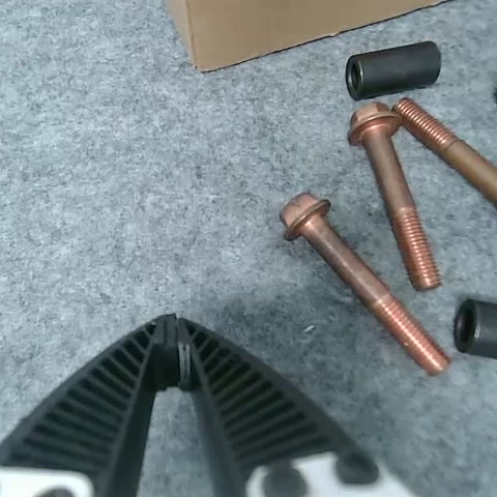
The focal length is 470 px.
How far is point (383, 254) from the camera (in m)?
0.175
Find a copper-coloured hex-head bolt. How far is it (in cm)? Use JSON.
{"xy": [304, 212], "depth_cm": 16.6}
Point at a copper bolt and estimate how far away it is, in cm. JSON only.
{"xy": [374, 123], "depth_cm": 18.3}
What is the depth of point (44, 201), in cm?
19.5
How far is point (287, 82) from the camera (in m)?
0.214
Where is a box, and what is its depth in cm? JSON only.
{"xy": [224, 33], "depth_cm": 19.3}
